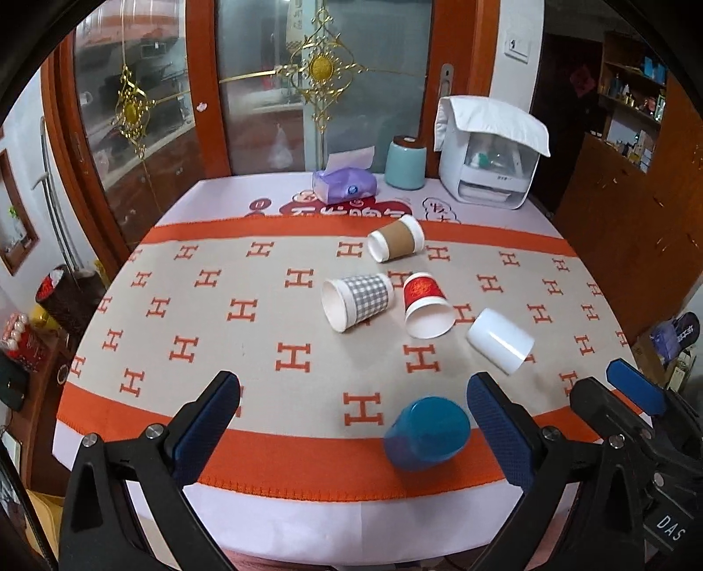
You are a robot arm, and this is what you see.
Question: With a gradient filter shading the lower part of the frame, which of the white cup near (494, 336) or the brown-sleeved cup near (399, 238) receives heavier shading?
Answer: the white cup

Question: If pixel rows were numbered from the bottom of the photo upward, which of the white cup near (494, 336) or the brown-sleeved cup near (399, 238) would sit on a lower-numbered row?
Answer: the white cup

Question: If this image were projected onto a see-through screen, is the white cup near (494, 336) on the left or right for viewers on the projector's side?
Answer: right

Question: A robot must accept the correct claim about distance to the camera. Which does it accept: the red paper cup near (428, 310) is nearer or the teal canister is nearer?
Answer: the red paper cup is nearer

Question: Picture a shutter sliding down over the image from the top. Which gets covered first: the teal canister or the red paper cup near (428, 310)?
Answer: the teal canister

